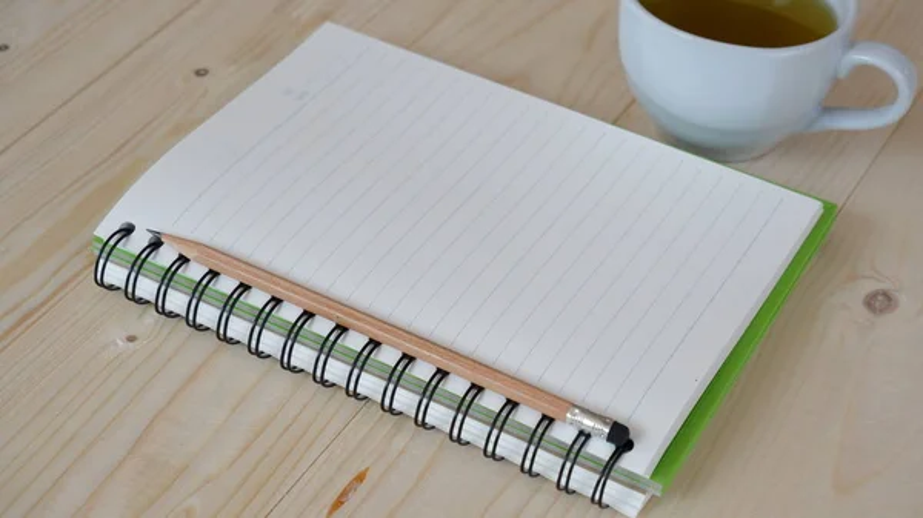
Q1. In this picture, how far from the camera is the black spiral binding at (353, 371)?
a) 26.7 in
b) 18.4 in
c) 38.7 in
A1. a

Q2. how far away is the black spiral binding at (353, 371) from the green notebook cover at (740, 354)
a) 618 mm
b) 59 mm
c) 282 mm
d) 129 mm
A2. d

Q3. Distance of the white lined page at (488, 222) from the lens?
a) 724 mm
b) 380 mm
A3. a

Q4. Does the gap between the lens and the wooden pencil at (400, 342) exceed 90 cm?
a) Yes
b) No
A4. b

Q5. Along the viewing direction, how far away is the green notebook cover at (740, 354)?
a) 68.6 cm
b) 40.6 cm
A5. a

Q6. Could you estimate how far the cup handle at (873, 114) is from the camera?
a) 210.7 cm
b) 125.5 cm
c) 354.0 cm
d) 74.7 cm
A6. d

